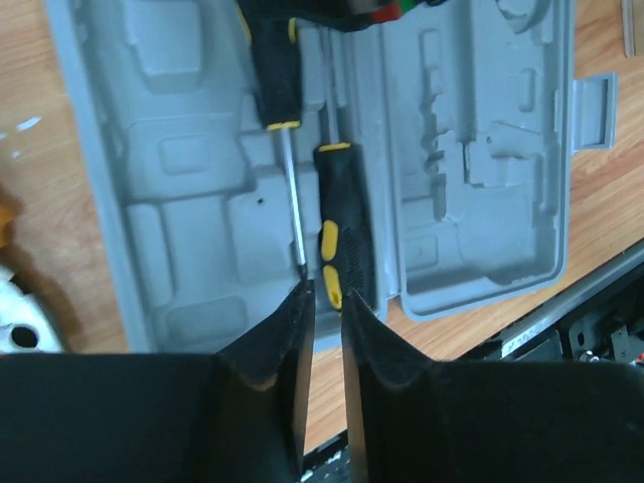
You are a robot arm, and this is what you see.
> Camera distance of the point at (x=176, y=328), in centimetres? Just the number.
18.0
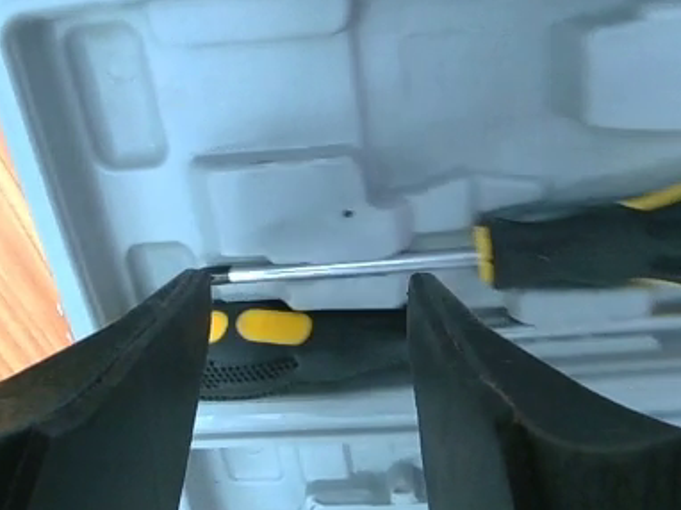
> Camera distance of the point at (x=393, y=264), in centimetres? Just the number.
17.4
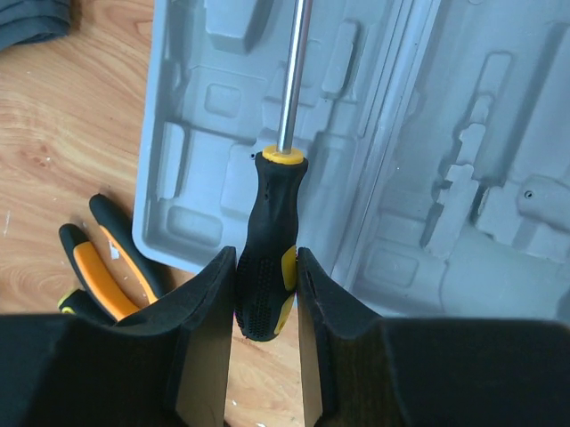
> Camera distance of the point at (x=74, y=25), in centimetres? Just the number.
21.0
